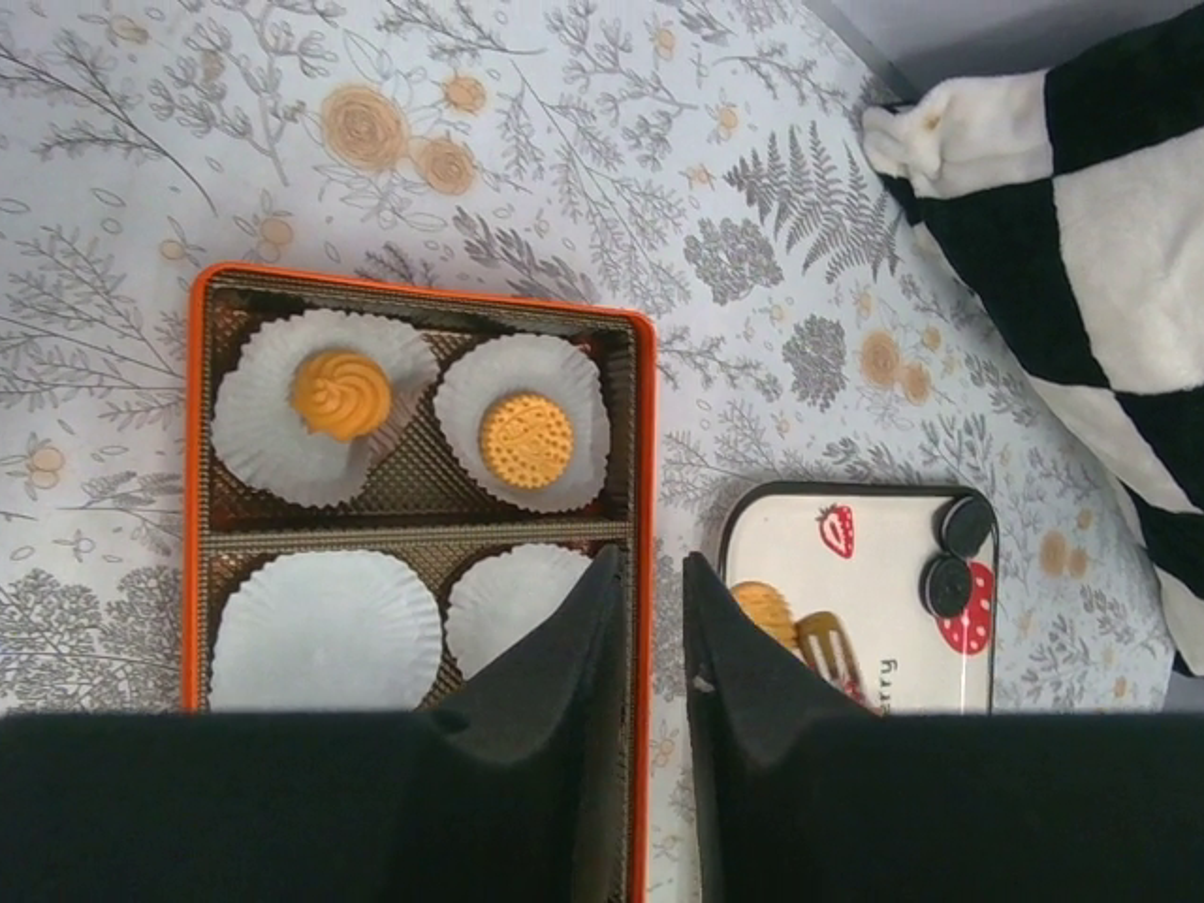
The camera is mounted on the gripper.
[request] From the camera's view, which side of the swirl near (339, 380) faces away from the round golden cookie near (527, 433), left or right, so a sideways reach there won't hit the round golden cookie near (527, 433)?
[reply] left
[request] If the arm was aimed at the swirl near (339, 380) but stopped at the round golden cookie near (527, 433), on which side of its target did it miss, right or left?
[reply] right
